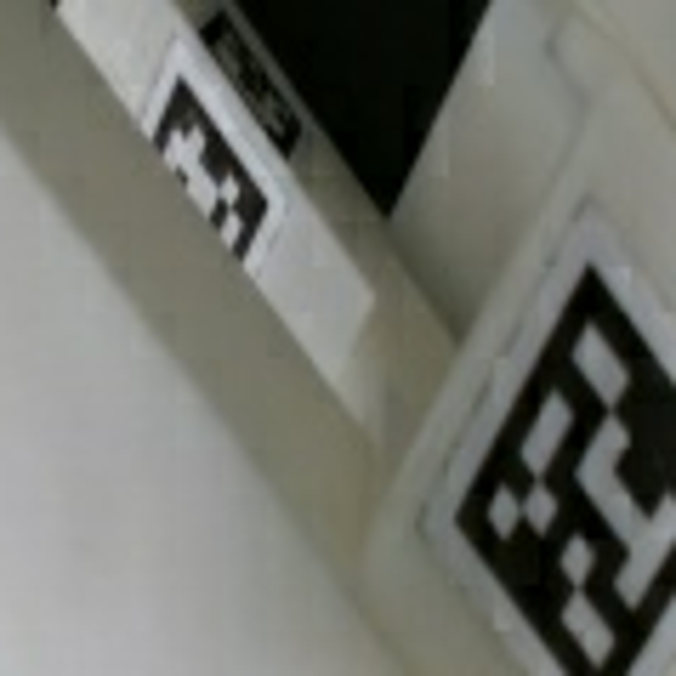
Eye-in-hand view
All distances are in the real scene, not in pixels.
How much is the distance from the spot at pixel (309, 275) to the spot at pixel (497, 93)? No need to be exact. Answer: approx. 2 in
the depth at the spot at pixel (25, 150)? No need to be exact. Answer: approx. 4 in
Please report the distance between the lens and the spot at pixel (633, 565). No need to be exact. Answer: approx. 4 in
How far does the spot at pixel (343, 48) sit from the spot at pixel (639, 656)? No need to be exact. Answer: approx. 4 in
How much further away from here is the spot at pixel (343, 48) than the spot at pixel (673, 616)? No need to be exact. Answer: approx. 4 in
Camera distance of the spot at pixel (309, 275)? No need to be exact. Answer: approx. 7 in
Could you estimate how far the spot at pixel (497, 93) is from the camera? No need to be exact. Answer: approx. 7 in
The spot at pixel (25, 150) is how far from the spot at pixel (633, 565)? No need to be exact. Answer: approx. 3 in
